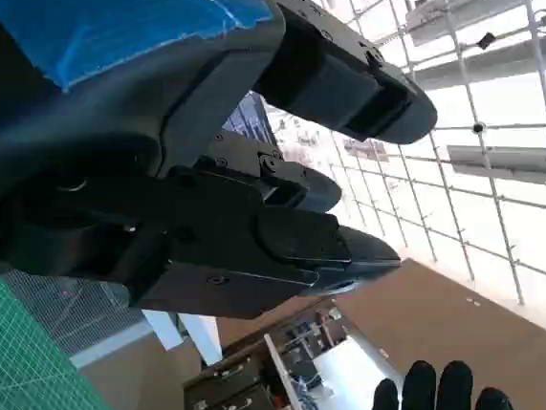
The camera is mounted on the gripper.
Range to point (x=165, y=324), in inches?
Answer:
41.0
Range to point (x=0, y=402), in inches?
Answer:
11.7
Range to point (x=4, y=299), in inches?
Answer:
14.3
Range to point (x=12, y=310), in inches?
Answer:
14.5
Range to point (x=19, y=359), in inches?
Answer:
13.5
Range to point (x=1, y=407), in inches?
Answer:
11.7
